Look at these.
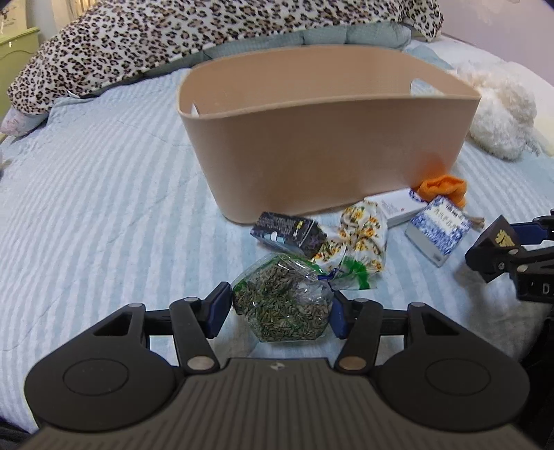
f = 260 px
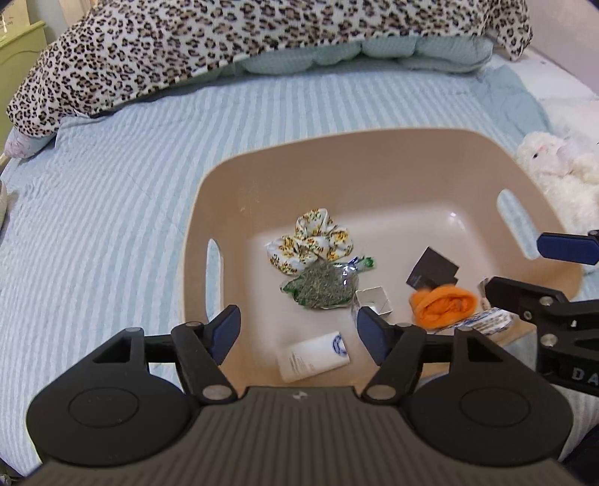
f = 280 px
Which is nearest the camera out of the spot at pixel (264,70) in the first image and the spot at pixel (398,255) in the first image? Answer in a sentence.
Measured from the camera, the closer of the spot at pixel (264,70) in the first image and the spot at pixel (398,255) in the first image is the spot at pixel (398,255) in the first image.

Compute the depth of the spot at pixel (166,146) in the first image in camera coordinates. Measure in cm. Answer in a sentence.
The spot at pixel (166,146) in the first image appears at a camera distance of 33.2 centimetres.

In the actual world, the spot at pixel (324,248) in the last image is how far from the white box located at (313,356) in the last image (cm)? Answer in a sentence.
Taking depth into account, the spot at pixel (324,248) in the last image and the white box located at (313,356) in the last image are 10.6 centimetres apart.

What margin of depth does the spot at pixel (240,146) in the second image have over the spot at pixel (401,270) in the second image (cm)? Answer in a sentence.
Measured from the camera, the spot at pixel (240,146) in the second image sits behind the spot at pixel (401,270) in the second image by 14.0 centimetres.

